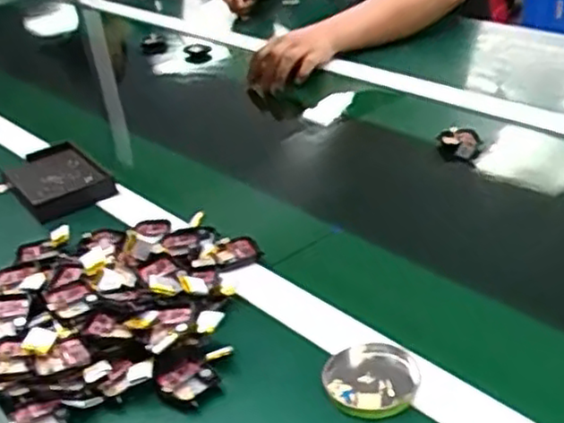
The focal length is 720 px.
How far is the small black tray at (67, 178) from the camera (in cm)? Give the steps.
Edge pixels: (19, 201), (100, 166)
Real size ≈ 9.7 cm
Size in pixels = √((100 - 19)² + (201 - 166)²) = 88 px
Distance from the camera = focal length · real size / size in pixels = 720 · 9.7 / 88 = 79.4 cm
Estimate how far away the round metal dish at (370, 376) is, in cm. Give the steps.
Edge pixels: (321, 379), (420, 379)
Real size ≈ 6.9 cm
Size in pixels = 420 - 321 = 99 px
Distance from the camera = focal length · real size / size in pixels = 720 · 6.9 / 99 = 50.2 cm
